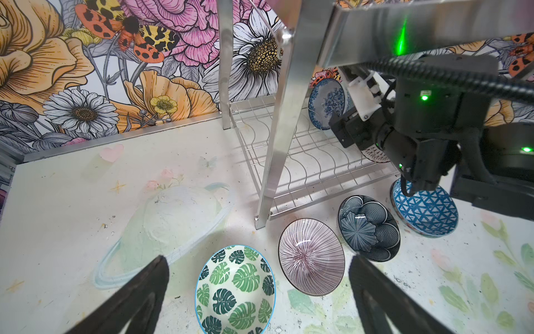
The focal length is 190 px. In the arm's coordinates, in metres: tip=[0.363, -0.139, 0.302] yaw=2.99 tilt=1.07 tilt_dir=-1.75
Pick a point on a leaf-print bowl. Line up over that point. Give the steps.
Leaf-print bowl: at (235, 288)
Where the gripper would land: (248, 290)
Offset right in the image ≈ -0.023 m
Offset up in the image ≈ 0.003 m
Image right, in the arm's axes = (cos(yaw), sin(yaw)) = (cos(2.99), sin(2.99)) = (-0.989, 0.151)
Image up, in the arm's axes = (-sin(yaw), cos(yaw)) = (-0.151, -0.989)
Move = offset right × image right + offset up × image up = -0.023 × (-0.989, 0.151) + 0.003 × (-0.151, -0.989) = (0.022, -0.006) m
Goal = tip + move = (0.363, -0.139) + (0.022, -0.006) = (0.385, -0.145) m
Distance to move = √(0.022² + (-0.006)²) = 0.023 m
Lined up to begin with (within 0.02 m)? 0.023 ≥ 0.02, so no
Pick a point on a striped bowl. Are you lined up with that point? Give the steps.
Striped bowl: at (312, 257)
Where the gripper would land: (248, 290)
Offset right in the image ≈ 0.119 m
Offset up in the image ≈ 0.049 m
Image right, in the arm's axes = (cos(yaw), sin(yaw)) = (cos(2.99), sin(2.99)) = (-0.989, 0.151)
Image up, in the arm's axes = (-sin(yaw), cos(yaw)) = (-0.151, -0.989)
Move = offset right × image right + offset up × image up = 0.119 × (-0.989, 0.151) + 0.049 × (-0.151, -0.989) = (-0.125, -0.030) m
Goal = tip + move = (0.363, -0.139) + (-0.125, -0.030) = (0.238, -0.169) m
Distance to move = √((-0.125)² + (-0.030)²) = 0.129 m
Lined up (within 0.02 m)? 0.129 ≥ 0.02, so no
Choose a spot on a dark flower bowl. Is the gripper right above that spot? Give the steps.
Dark flower bowl: at (370, 228)
Where the gripper would land: (248, 290)
Offset right in the image ≈ 0.248 m
Offset up in the image ≈ 0.100 m
Image right, in the arm's axes = (cos(yaw), sin(yaw)) = (cos(2.99), sin(2.99)) = (-0.989, 0.151)
Image up, in the arm's axes = (-sin(yaw), cos(yaw)) = (-0.151, -0.989)
Move = offset right × image right + offset up × image up = 0.248 × (-0.989, 0.151) + 0.100 × (-0.151, -0.989) = (-0.260, -0.061) m
Goal = tip + move = (0.363, -0.139) + (-0.260, -0.061) = (0.103, -0.200) m
Distance to move = √((-0.260)² + (-0.061)²) = 0.267 m
Lined up (within 0.02 m)? 0.267 ≥ 0.02, so no
